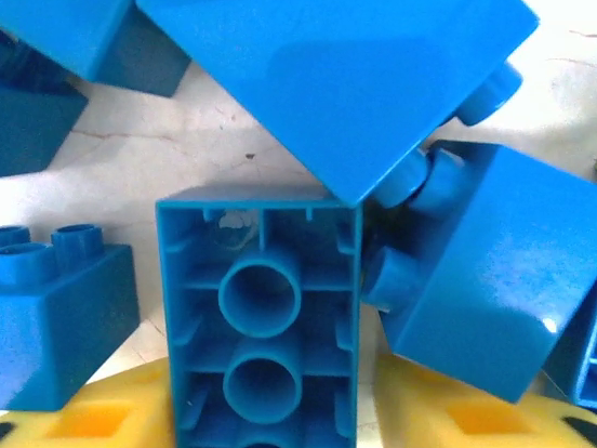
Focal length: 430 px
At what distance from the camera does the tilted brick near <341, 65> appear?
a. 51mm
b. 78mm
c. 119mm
a. 51mm
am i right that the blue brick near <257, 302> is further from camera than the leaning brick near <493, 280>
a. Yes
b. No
a. Yes
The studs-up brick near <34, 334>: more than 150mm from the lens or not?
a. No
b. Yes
a. No
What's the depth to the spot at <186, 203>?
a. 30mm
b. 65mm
b. 65mm
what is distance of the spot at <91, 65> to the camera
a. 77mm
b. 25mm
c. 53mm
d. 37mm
c. 53mm
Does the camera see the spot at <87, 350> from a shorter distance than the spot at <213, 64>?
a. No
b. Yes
a. No
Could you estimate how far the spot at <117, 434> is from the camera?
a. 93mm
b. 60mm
b. 60mm
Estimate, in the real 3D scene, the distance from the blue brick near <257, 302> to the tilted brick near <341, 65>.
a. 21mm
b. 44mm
b. 44mm
